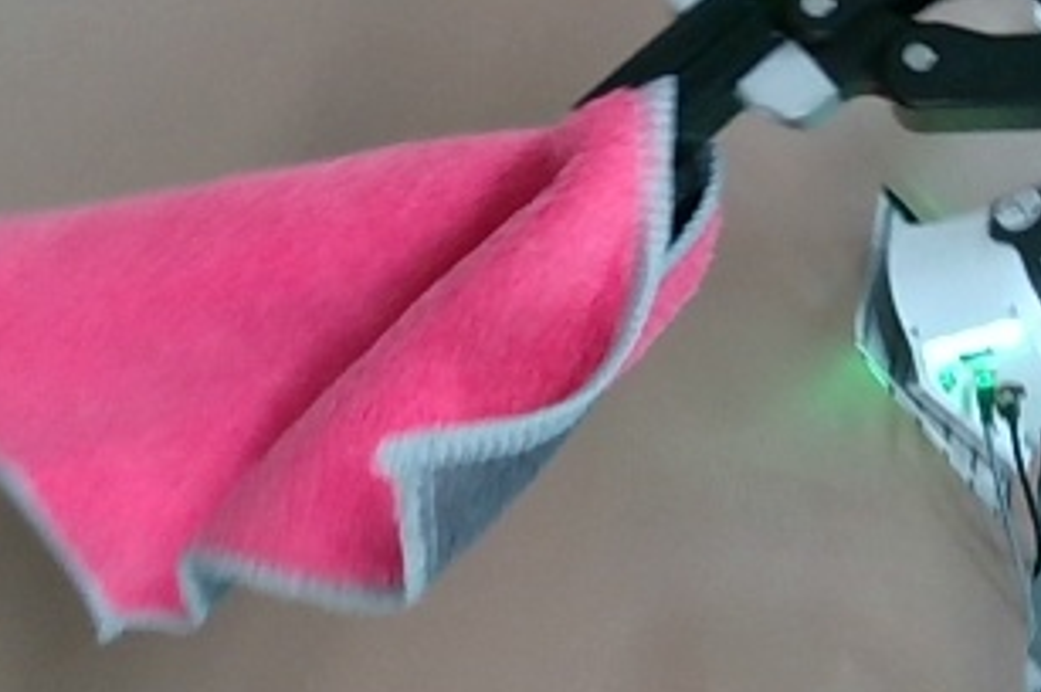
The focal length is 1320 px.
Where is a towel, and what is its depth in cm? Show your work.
Location: (289, 378)
Opposite edges: (284, 172), (372, 608)
Size in the image = sqrt((372 - 284)**2 + (608 - 172)**2) = 445 px
Physical size ~ 10.1 cm
Distance from the camera = focal length * physical size / size in the image = 1320 * 10.1 / 445 = 30.0 cm
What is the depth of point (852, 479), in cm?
93.5
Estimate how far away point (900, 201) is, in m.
1.155
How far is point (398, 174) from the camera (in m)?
0.284
